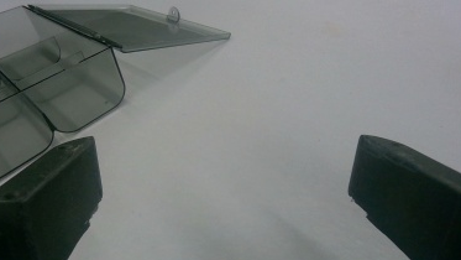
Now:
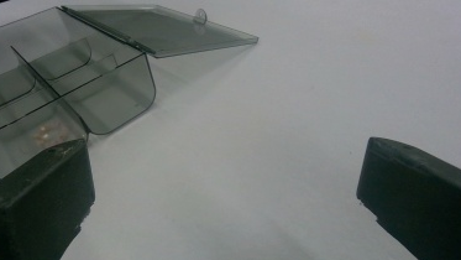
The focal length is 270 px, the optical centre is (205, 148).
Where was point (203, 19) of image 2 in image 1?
[176, 17]
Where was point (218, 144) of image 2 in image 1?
[188, 137]
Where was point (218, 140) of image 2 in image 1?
[188, 133]
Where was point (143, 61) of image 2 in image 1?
[110, 55]
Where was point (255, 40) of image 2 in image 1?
[227, 35]
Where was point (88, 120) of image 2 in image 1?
[54, 118]
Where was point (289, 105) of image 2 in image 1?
[260, 97]
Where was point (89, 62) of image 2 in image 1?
[58, 61]
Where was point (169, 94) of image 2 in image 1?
[140, 90]
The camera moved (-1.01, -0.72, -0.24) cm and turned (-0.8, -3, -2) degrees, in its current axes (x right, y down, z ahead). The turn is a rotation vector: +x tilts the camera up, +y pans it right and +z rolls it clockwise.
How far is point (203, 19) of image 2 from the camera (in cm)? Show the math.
Match in image 1: (176, 17)
Lens distortion: small
Corrected for the turn = (176, 17) rotated by (0.8, 3, 2) degrees = (195, 12)
Shift in x = 195 - 203 = -8 px, too small to triangulate
Depth: about 32.3 cm
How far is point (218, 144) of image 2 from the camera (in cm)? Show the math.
Match in image 1: (188, 137)
Lens distortion: small
Corrected for the turn = (188, 137) rotated by (0.8, 3, 2) degrees = (203, 133)
Shift in x = 203 - 218 = -15 px
Pixels from centre = 203 - 205 = -2 px
Depth = (focal length * move right - pixels from centre * move ahead) / shift = (270 * (-1.01) - (-2) * (-0.24)) / (-15) = (-272.7 - 0.48) / (-15) = -273.18 / (-15) = 18.2 cm
